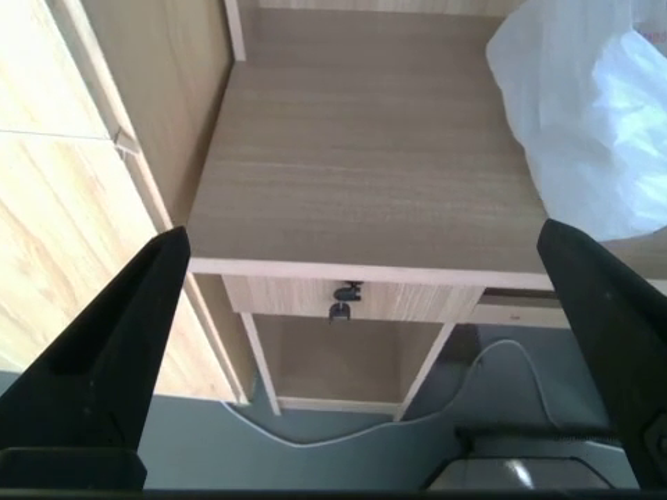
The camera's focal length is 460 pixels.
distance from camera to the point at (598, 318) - 103 millimeters
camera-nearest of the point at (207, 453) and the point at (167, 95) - the point at (167, 95)
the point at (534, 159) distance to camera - 485 millimeters
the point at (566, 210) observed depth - 458 millimeters
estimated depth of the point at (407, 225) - 481 millimeters
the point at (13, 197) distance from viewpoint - 453 millimeters
